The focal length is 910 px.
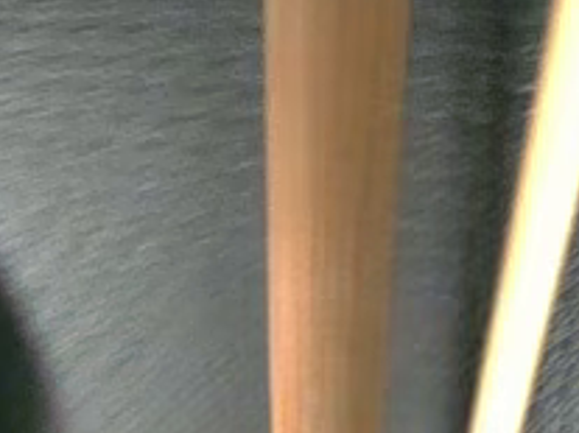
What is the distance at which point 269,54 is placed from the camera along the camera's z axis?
13.6cm

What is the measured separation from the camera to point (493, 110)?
132 millimetres

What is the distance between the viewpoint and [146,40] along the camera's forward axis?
0.14 meters

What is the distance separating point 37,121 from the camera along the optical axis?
152 millimetres

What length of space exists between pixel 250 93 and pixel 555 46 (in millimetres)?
45

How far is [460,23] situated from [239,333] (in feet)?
0.22

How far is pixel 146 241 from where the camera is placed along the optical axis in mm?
157

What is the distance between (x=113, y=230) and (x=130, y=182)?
1.0 cm

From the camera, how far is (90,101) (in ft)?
0.48

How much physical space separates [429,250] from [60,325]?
0.236ft

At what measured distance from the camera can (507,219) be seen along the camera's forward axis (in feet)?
0.46

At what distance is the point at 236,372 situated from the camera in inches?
6.53

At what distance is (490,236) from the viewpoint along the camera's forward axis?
0.14m

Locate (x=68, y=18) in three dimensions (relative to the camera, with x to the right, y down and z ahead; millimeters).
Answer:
(-34, -30, 142)

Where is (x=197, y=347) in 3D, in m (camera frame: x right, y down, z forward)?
(-0.017, 0.024, 0.165)

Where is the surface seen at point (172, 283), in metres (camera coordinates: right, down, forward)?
(-0.021, 0.012, 0.160)

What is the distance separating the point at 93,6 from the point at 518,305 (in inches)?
3.18
